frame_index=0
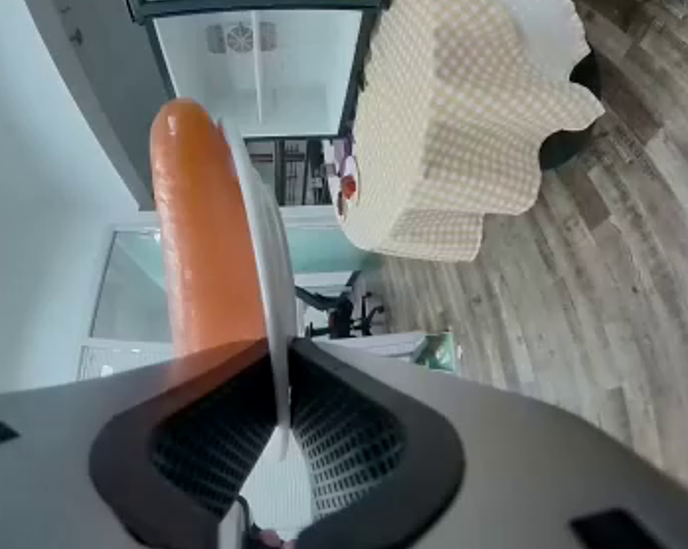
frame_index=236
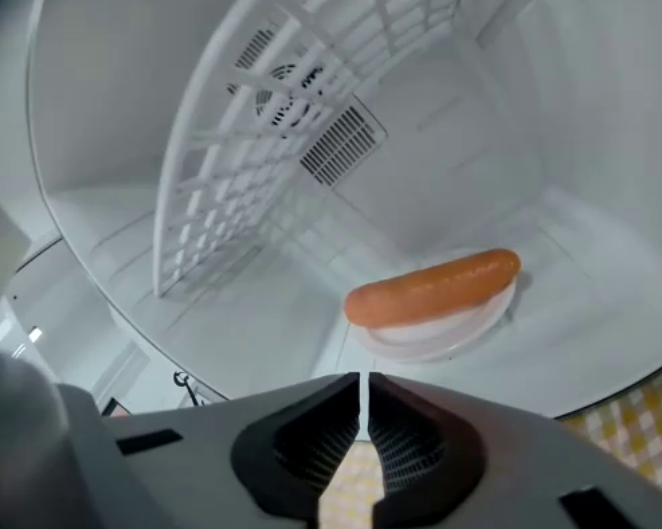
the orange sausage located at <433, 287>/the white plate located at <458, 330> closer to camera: white plate
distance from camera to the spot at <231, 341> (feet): 0.7
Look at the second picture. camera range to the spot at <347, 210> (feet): 0.7
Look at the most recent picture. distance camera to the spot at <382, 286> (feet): 0.6
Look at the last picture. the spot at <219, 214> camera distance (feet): 0.6
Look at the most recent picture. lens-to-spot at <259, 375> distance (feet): 0.7
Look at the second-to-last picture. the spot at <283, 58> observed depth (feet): 2.0
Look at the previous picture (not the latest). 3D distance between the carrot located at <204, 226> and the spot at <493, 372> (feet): 4.9
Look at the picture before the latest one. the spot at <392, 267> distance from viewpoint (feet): 8.0
